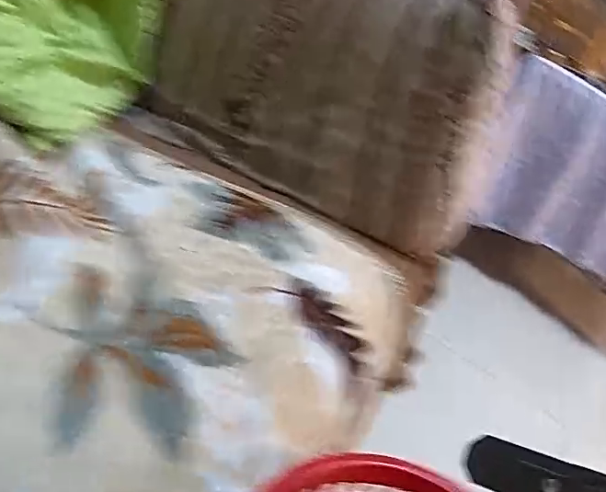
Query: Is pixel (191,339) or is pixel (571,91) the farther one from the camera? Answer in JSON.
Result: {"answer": "pixel (571,91)"}
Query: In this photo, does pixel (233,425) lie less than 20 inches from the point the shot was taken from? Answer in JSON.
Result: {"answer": true}
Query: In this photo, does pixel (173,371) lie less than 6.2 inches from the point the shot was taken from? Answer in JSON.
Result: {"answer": false}
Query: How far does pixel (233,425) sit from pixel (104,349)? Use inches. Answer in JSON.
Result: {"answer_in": 3.6}
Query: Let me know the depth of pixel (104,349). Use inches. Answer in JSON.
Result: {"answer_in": 12.6}
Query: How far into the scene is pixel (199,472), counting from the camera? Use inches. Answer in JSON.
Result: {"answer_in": 10.8}
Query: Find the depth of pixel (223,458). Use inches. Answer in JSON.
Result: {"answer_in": 11.5}
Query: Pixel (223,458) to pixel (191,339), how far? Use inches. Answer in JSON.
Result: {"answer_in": 3.6}
